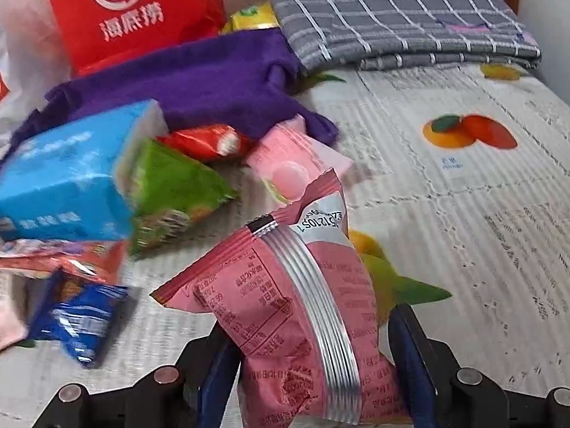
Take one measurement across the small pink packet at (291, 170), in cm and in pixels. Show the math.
Actual size ≈ 4.5 cm
Opposite edges: (271, 193), (317, 141)
Size in pixels = √((317 − 271)² + (193 − 141)²) = 69 px
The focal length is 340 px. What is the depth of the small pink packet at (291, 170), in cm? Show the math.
Distance = focal length × actual size / size in pixels = 340 × 4.5 / 69 = 22.2 cm
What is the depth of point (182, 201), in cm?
16.6
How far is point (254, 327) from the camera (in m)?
0.090
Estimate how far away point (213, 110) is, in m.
0.234
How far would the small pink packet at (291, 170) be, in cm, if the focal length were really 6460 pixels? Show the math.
Distance = focal length × actual size / size in pixels = 6460 × 4.5 / 69 = 421.3 cm
